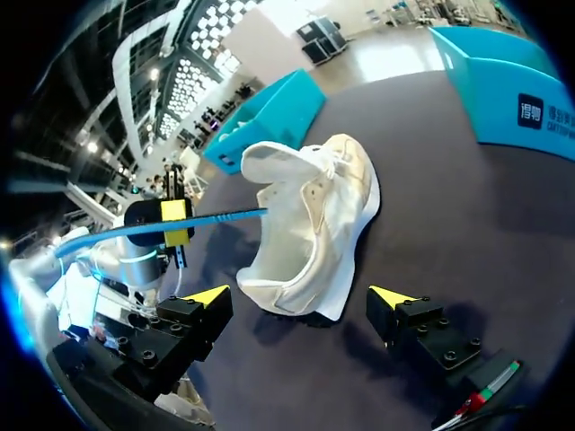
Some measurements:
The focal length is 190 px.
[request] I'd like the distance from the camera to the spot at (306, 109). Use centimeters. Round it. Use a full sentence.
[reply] Along the camera's viewing axis, the spot at (306, 109) is 47cm out.
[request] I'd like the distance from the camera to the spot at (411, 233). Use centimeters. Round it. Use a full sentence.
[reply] Along the camera's viewing axis, the spot at (411, 233) is 20cm out.
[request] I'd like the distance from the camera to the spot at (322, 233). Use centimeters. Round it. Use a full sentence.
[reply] Along the camera's viewing axis, the spot at (322, 233) is 18cm out.
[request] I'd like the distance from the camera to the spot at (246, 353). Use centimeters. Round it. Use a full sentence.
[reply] Along the camera's viewing axis, the spot at (246, 353) is 25cm out.
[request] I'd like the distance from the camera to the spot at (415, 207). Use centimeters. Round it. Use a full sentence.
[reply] Along the camera's viewing axis, the spot at (415, 207) is 21cm out.
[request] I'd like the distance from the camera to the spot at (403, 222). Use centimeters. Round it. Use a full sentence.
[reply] Along the camera's viewing axis, the spot at (403, 222) is 22cm out.
